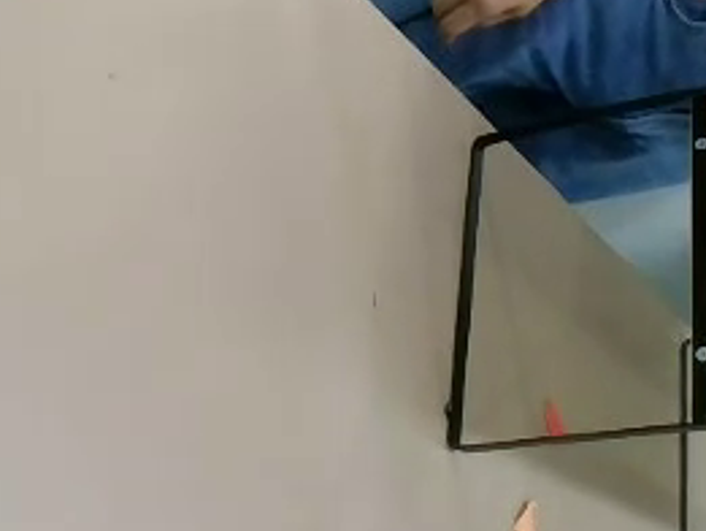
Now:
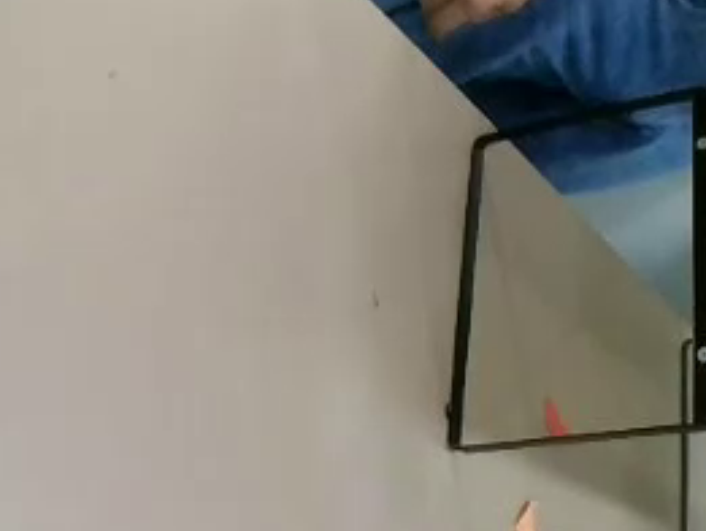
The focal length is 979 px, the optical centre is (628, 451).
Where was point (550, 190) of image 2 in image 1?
[550, 192]
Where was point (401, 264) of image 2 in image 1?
[402, 265]
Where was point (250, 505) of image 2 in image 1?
[252, 505]
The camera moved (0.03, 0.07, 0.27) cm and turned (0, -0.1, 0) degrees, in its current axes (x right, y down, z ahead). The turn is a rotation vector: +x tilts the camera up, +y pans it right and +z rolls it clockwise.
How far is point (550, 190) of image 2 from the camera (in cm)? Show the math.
Match in image 1: (550, 192)
Lens distortion: small
Corrected for the turn = (550, 192) rotated by (0, 0.1, 0) degrees = (552, 192)
Shift in x = 552 − 550 = 2 px, too small to triangulate
Depth ≈ 70.0 cm
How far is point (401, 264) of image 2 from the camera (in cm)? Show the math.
Match in image 1: (402, 265)
Lens distortion: small
Corrected for the turn = (402, 265) rotated by (0, 0.1, 0) degrees = (404, 265)
Shift in x = 404 − 401 = 3 px, too small to triangulate
Depth ≈ 52.0 cm
